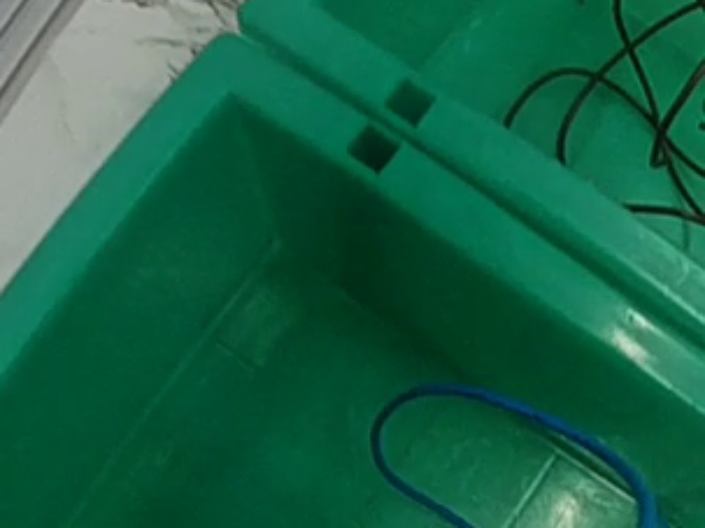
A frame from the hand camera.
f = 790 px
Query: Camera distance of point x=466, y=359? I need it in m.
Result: Maybe 0.175 metres.
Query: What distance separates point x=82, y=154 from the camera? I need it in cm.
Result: 21.1 centimetres, roughly.
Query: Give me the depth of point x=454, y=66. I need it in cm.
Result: About 21.1 centimetres from the camera.
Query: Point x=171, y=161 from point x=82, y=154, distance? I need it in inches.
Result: 3.9 inches or so.
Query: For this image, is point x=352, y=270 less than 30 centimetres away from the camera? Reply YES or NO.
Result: YES
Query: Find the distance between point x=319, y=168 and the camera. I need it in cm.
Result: It's roughly 13.2 centimetres from the lens.
